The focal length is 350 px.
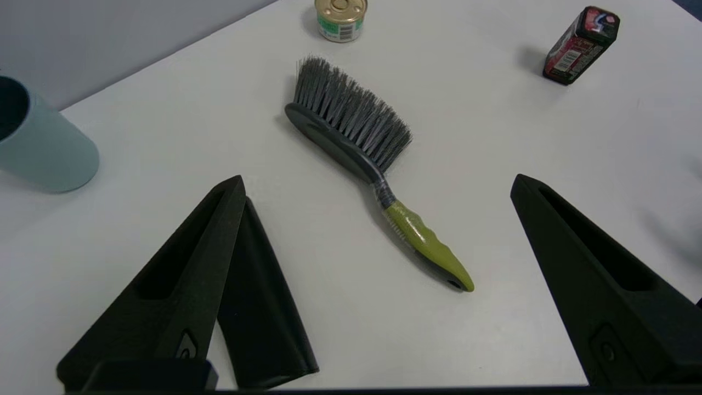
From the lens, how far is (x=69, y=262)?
352 millimetres

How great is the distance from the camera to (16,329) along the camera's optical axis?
1.077 feet

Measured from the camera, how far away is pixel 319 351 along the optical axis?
334 mm

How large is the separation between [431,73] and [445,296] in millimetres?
279

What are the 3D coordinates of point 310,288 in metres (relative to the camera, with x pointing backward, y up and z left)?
(-0.353, -0.086, 0.046)

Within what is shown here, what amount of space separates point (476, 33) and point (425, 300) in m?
0.367

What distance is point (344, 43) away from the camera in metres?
0.467

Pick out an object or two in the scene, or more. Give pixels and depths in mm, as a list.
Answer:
- teal cup (44,148): 315 mm
- brush (356,136): 376 mm

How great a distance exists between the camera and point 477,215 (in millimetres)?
387

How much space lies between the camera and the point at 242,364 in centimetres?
30.2

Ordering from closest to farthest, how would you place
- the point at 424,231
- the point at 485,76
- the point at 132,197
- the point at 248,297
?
the point at 248,297, the point at 424,231, the point at 132,197, the point at 485,76

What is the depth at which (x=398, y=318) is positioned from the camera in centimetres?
34.7

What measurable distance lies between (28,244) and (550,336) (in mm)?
532

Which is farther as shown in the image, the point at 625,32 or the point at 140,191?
the point at 625,32

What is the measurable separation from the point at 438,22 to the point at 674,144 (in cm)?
33.3

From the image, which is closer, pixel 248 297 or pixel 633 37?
pixel 248 297

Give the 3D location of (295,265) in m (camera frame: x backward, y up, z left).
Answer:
(-0.361, -0.065, 0.062)

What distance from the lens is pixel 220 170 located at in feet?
1.289
